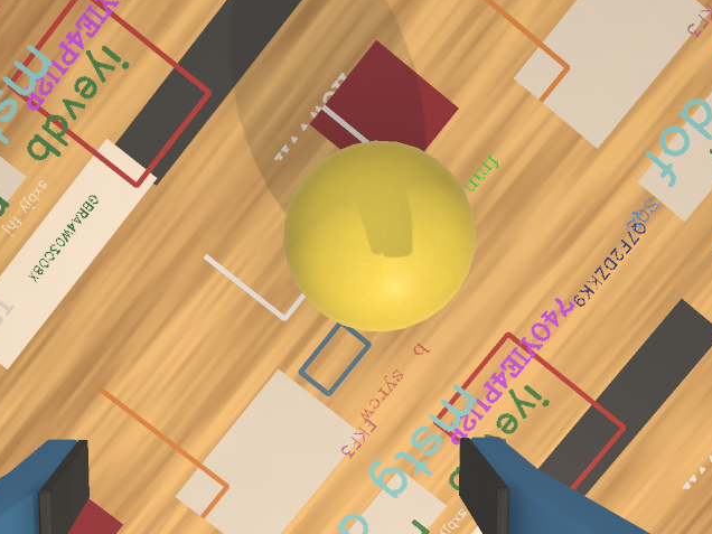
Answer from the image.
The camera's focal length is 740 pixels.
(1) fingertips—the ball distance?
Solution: 6.6 cm
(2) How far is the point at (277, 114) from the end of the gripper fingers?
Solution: 12.5 cm
